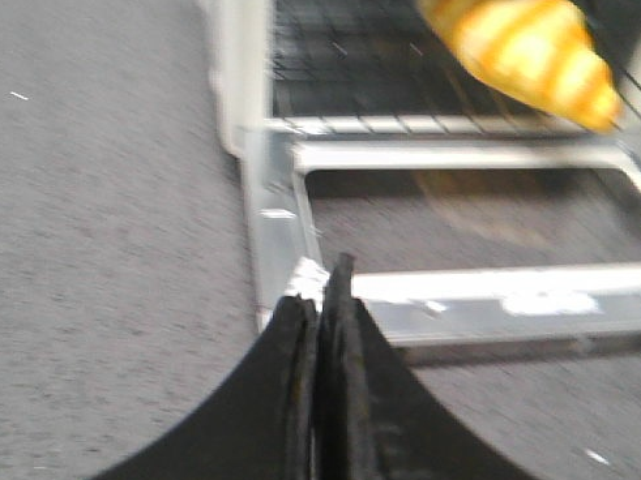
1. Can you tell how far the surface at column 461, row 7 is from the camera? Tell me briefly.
40.5 centimeters or so.
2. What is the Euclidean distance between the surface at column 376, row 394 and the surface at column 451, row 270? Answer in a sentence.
It's about 31.1 centimeters.
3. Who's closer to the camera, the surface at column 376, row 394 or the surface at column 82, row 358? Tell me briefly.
The surface at column 376, row 394.
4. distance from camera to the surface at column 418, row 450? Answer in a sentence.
It's 7.1 centimeters away.
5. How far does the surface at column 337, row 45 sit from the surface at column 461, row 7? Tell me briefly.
Approximately 11.7 centimeters.
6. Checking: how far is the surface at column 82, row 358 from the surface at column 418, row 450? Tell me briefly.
Somewhere around 27.8 centimeters.
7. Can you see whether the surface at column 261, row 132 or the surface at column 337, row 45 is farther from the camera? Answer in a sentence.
The surface at column 337, row 45, it's more distant.
